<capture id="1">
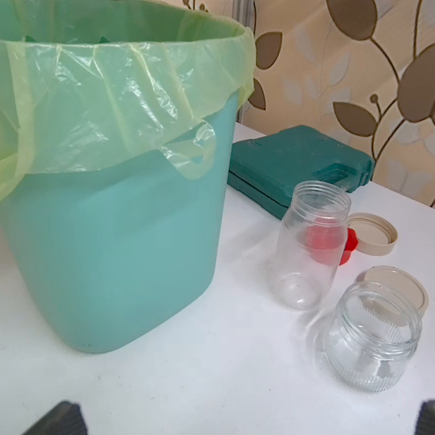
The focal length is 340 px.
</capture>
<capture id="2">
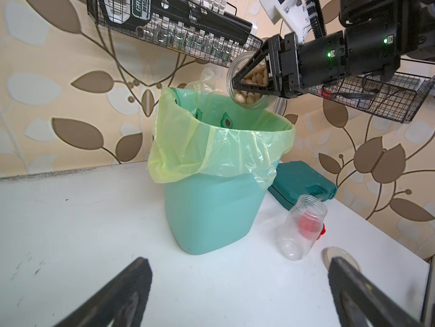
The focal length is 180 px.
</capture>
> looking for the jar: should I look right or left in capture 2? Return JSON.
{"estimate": "right"}
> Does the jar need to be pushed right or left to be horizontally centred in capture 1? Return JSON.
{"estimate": "left"}
